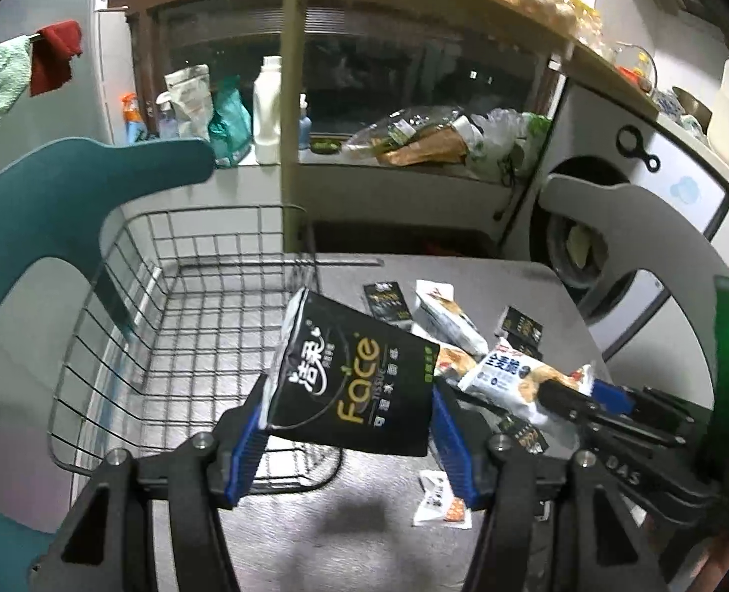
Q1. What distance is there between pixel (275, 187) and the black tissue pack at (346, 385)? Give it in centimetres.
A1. 85 cm

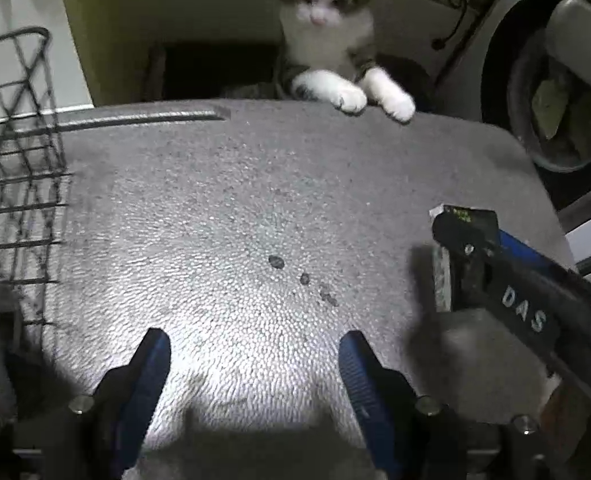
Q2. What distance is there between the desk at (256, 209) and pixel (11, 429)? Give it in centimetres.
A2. 19 cm

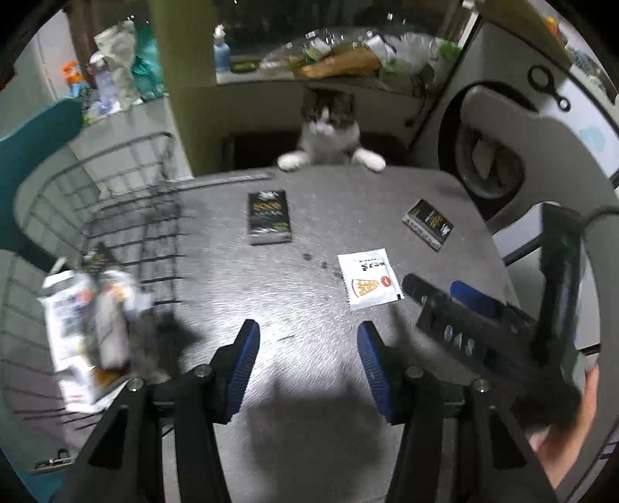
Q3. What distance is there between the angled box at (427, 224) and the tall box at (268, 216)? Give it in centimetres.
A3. 20 cm

